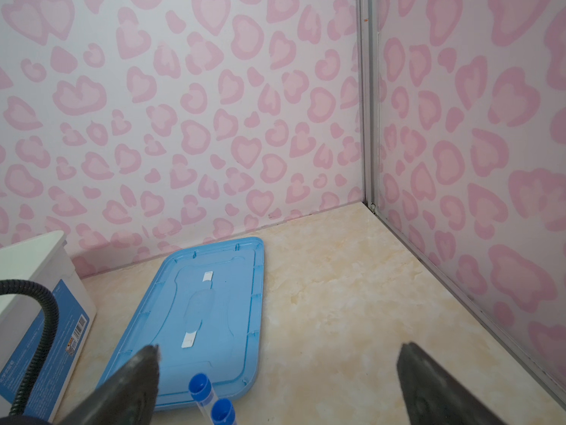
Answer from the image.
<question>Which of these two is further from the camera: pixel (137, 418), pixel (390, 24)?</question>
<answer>pixel (390, 24)</answer>
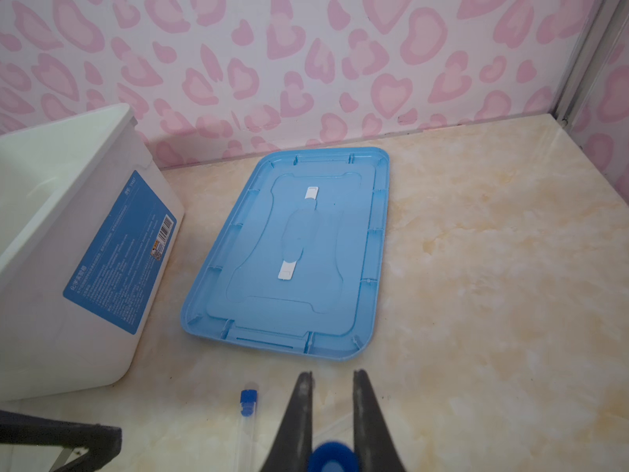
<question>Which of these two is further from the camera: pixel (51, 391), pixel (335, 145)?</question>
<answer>pixel (335, 145)</answer>
